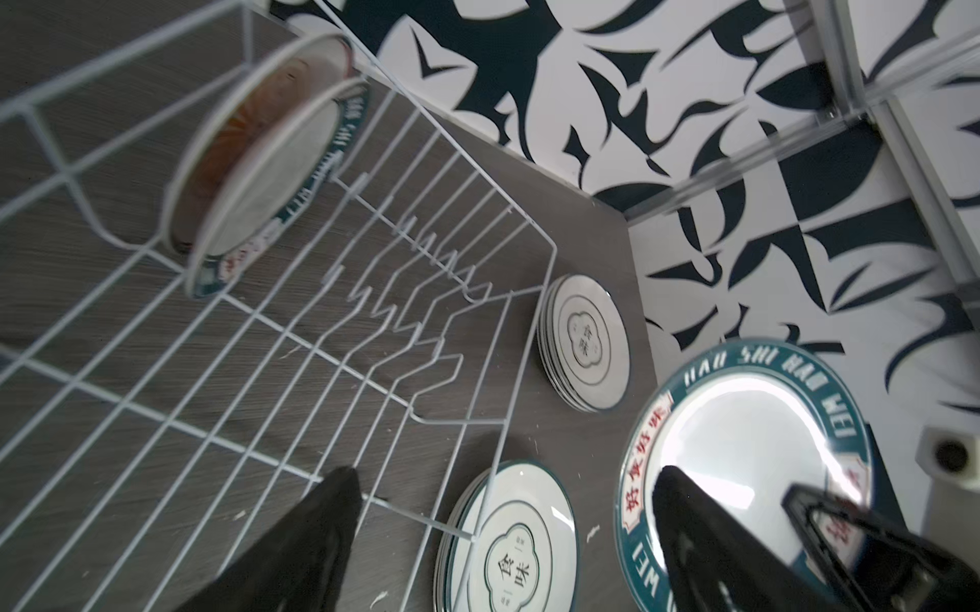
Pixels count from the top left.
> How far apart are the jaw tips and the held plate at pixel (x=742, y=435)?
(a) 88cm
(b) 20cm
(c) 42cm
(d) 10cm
(b) 20cm
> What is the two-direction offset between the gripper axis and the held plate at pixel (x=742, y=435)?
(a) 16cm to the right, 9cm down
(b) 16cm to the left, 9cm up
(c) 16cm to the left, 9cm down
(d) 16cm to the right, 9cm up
(a) 16cm to the right, 9cm down
